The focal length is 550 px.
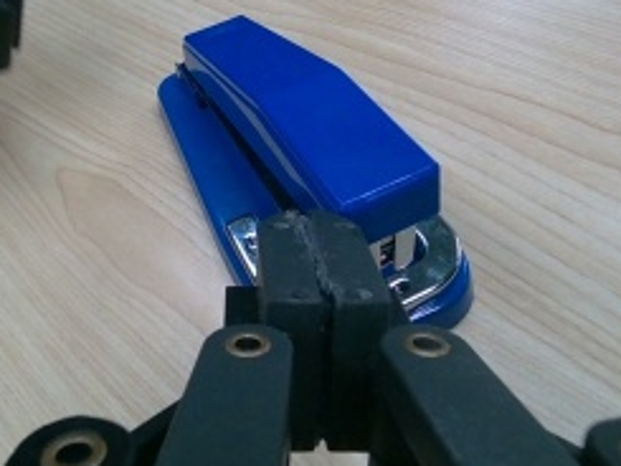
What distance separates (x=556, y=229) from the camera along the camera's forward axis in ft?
0.54

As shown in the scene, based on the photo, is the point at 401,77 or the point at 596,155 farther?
the point at 401,77

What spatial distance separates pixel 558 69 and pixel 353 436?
6.95 inches

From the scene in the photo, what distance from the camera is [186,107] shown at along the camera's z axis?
0.642 feet

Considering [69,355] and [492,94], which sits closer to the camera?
[69,355]

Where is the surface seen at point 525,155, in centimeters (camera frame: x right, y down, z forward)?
(6.8, -2.5, 18.3)

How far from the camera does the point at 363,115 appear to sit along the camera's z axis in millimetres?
107

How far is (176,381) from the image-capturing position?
0.14 metres

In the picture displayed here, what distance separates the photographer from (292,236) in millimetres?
93

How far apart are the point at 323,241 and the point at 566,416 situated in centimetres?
8.2

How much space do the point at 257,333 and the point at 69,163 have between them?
0.508 ft

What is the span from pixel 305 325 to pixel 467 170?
120 mm

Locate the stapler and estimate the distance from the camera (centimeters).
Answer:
(300, 138), 10.0 centimeters

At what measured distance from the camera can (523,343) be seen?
144 millimetres

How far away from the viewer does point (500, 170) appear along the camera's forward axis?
0.18 meters

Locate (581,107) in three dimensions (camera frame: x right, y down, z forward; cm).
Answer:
(9.1, -4.2, 19.4)

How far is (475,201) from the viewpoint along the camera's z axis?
17.3 cm

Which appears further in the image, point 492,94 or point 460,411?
point 492,94
